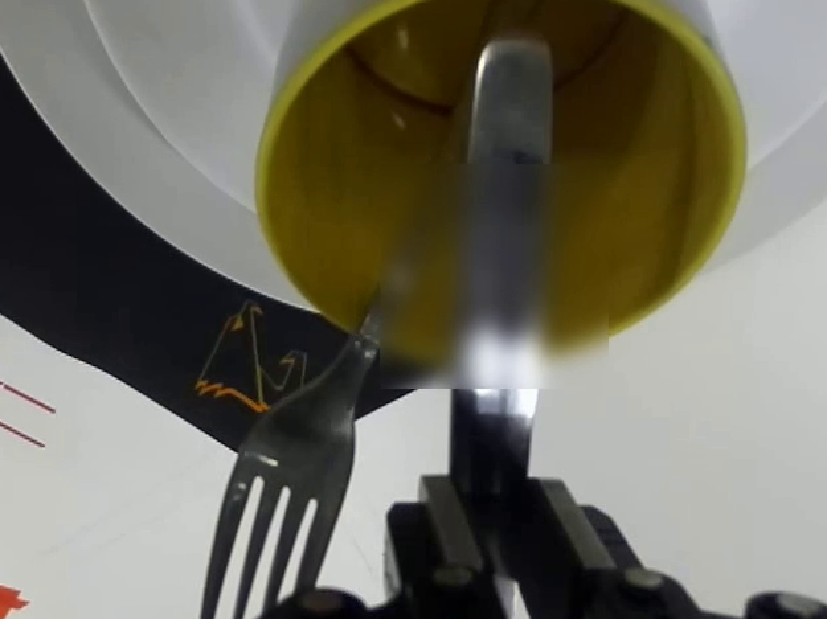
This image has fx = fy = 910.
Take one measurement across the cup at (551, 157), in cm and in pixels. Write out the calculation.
Real size: about 7.9 cm
Opposite edges: (258, 157), (745, 157)
Apparent size = 745 - 258 = 487 px
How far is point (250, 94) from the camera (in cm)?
24.2
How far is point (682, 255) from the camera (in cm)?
16.8
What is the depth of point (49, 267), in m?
0.34
